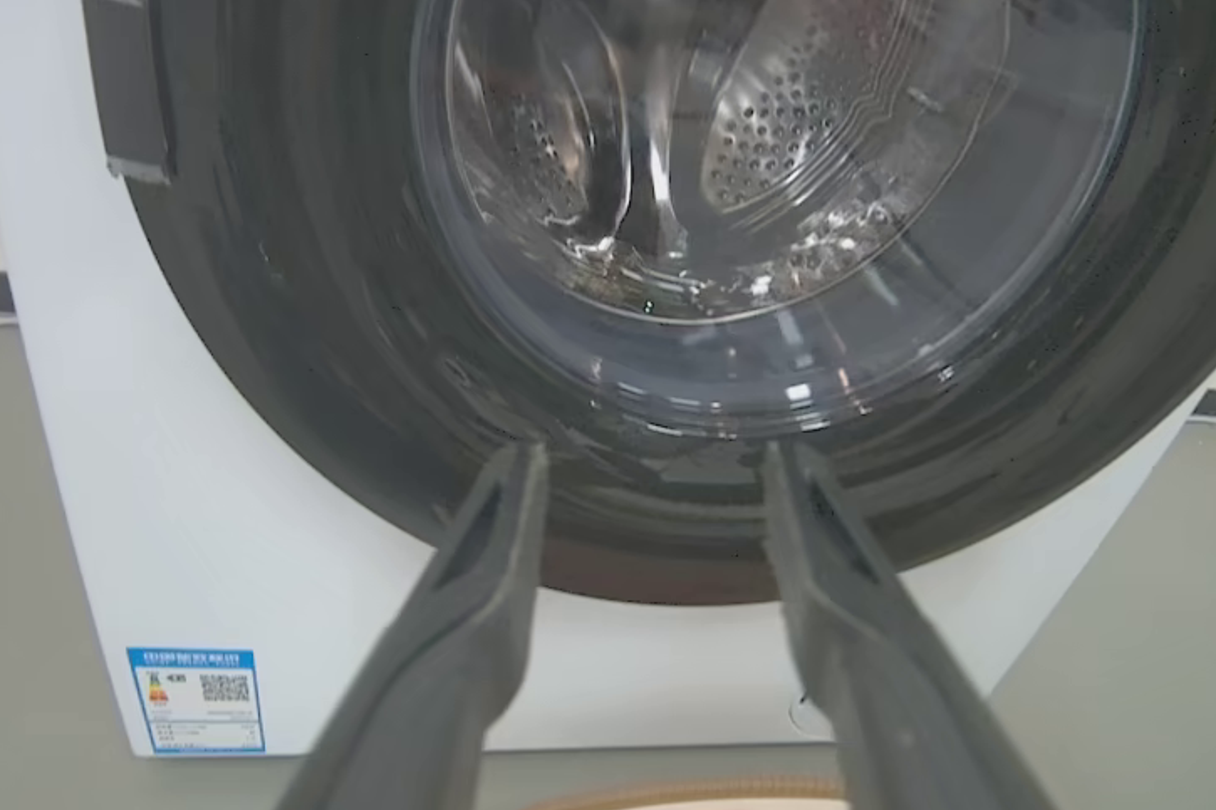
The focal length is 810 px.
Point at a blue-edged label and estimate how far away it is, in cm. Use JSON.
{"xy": [195, 685], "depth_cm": 46.8}
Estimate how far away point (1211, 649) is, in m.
0.75
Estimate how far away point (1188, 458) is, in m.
1.02
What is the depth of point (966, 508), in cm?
41.4
